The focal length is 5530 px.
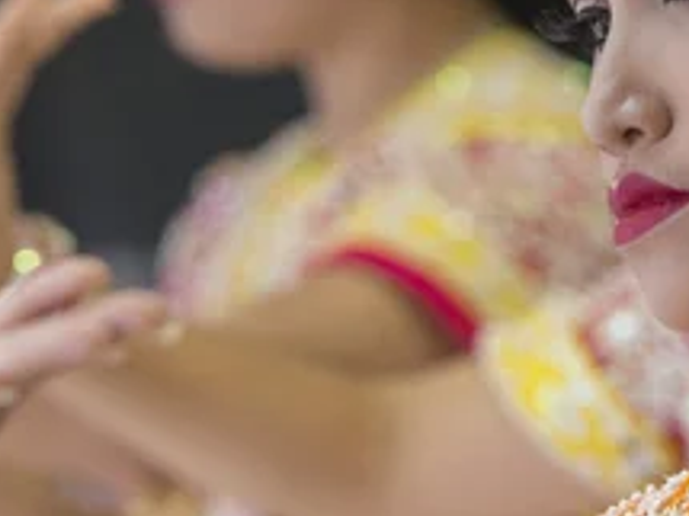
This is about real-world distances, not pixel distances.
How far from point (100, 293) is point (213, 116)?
3.90 m

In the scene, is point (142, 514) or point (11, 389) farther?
point (142, 514)

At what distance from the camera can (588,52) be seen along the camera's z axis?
2381mm

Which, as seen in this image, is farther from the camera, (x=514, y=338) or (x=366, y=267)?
(x=366, y=267)

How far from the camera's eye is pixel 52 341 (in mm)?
2350

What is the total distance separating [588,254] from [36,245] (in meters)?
0.91

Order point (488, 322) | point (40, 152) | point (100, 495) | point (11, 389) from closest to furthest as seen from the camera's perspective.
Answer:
point (11, 389)
point (488, 322)
point (100, 495)
point (40, 152)

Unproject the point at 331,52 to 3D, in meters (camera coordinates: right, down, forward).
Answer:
(-0.01, -0.16, 4.44)

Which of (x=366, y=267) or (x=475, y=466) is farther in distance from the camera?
(x=366, y=267)

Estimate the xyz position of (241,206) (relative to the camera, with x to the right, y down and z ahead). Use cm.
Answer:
(-8, -4, 457)

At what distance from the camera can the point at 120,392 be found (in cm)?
335

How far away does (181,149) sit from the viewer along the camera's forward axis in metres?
6.69

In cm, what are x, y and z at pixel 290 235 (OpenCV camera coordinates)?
(-4, -2, 435)

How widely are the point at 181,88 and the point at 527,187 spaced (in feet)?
8.61

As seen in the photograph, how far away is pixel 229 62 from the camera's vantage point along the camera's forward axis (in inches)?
177

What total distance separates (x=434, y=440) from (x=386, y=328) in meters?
0.55

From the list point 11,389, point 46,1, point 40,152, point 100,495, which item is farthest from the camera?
point 40,152

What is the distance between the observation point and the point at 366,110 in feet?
14.4

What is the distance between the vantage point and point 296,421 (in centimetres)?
339

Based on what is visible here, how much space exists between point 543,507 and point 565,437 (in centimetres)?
7

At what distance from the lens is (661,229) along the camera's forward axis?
1.96 metres

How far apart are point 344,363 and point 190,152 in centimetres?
279

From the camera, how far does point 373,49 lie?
4390mm
